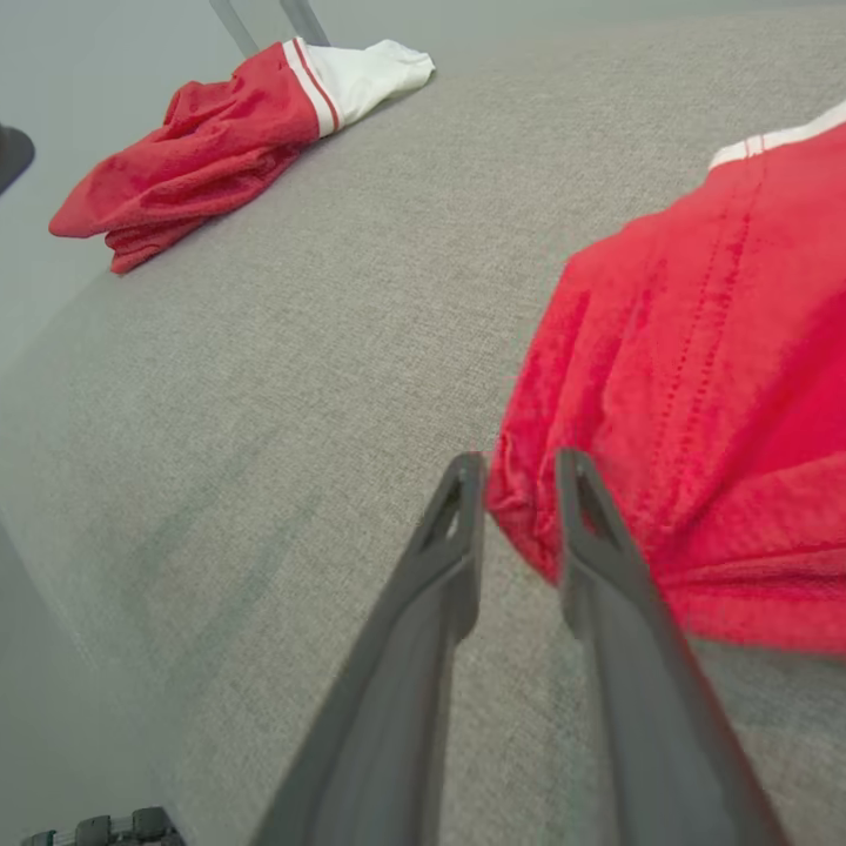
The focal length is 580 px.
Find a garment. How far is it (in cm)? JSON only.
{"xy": [303, 89], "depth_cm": 40.9}
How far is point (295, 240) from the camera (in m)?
0.330
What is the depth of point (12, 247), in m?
0.780
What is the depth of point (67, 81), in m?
0.763
